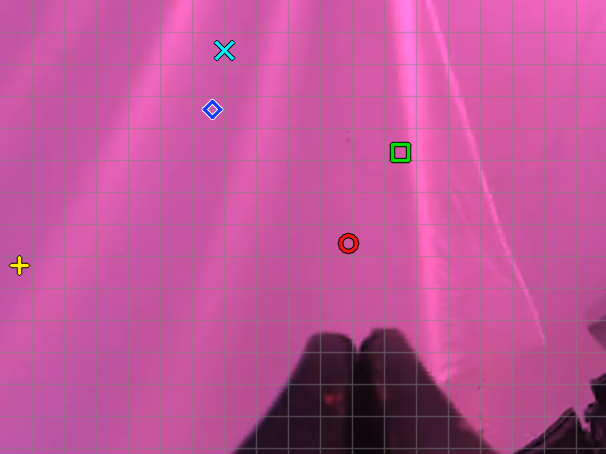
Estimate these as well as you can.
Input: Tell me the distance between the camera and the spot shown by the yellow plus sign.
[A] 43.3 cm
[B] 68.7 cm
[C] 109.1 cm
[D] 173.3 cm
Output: [B] 68.7 cm
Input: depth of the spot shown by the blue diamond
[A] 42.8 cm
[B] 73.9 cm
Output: [B] 73.9 cm
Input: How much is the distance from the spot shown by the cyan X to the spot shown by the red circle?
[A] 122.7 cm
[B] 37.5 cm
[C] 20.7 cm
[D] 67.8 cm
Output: [C] 20.7 cm
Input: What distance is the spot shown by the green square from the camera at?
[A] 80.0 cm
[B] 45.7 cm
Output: [A] 80.0 cm
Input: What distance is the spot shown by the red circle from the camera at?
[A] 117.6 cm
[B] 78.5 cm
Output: [B] 78.5 cm
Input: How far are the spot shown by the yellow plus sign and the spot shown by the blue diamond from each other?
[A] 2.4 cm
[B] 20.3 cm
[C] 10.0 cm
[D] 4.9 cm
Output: [B] 20.3 cm
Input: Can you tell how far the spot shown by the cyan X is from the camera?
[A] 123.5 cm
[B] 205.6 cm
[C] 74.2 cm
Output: [C] 74.2 cm
